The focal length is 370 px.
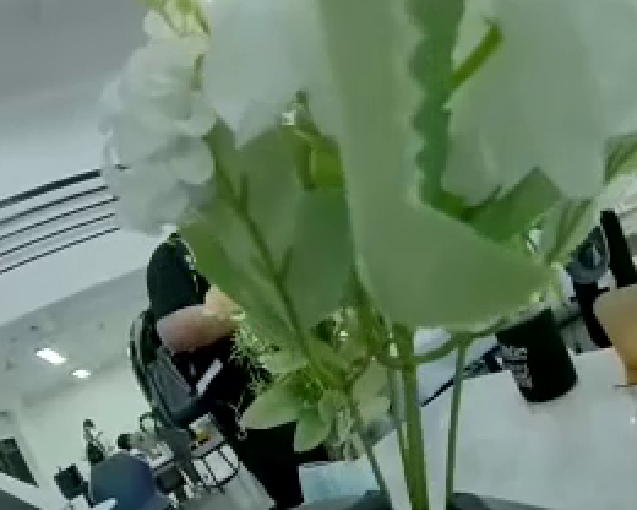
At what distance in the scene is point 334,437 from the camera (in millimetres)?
257

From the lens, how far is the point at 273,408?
24.1 centimetres

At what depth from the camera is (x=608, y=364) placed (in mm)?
374

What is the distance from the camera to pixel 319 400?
0.810ft

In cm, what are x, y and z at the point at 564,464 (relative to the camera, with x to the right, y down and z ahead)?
(21.6, 18.9, 25.1)

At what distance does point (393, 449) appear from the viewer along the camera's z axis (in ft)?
1.61

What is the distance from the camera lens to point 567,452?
0.865 feet

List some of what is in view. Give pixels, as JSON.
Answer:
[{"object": "stems", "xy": [417, 496]}]

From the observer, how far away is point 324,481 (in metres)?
0.24

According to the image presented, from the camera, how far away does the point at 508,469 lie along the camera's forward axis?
294 millimetres

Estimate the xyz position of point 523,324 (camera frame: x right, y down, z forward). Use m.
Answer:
(0.241, 0.080, 0.390)
